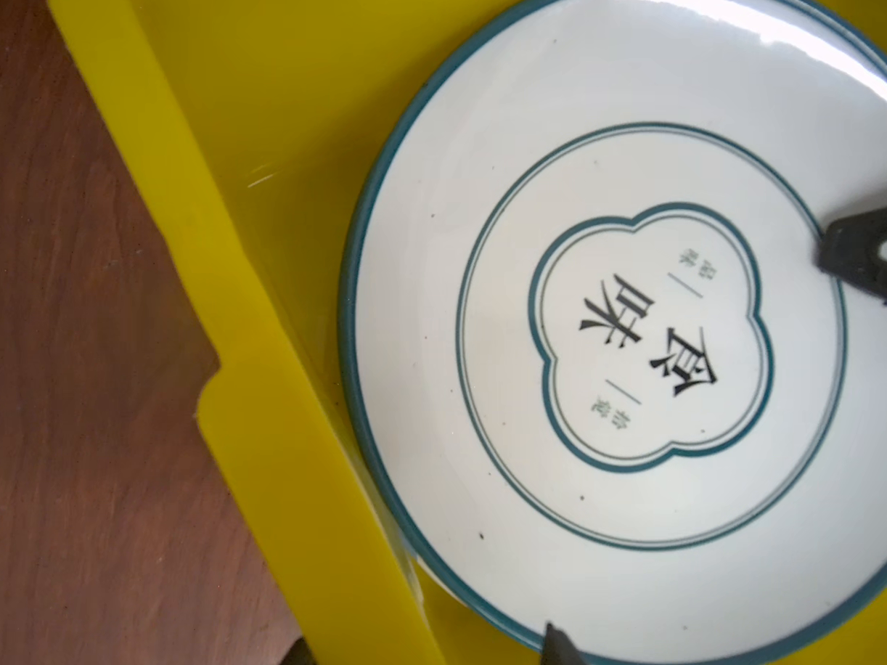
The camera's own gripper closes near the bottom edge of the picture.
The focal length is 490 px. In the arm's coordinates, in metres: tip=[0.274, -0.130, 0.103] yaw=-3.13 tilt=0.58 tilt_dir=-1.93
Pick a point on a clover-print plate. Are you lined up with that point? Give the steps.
Clover-print plate: at (653, 337)
Where the gripper would land: (430, 657)
Error right in the picture ≈ 0.089 m
Error up in the picture ≈ 0.066 m
Picture right, in the arm's axes = (cos(yaw), sin(yaw)) = (cos(-3.13), sin(-3.13)) = (-1.000, -0.012)
Picture up, in the arm's axes = (-sin(yaw), cos(yaw)) = (0.012, -1.000)
Move = error right × picture right + error up × picture up = 0.089 × (-1.000, -0.012) + 0.066 × (0.012, -1.000) = (-0.088, -0.067) m
Target = tip + move = (0.274, -0.130) + (-0.088, -0.067) = (0.186, -0.197) m
Length of the move = √((-0.088)² + (-0.067)²) = 0.111 m
Lined up (within 0.02 m)? 0.111 ≥ 0.02, so no
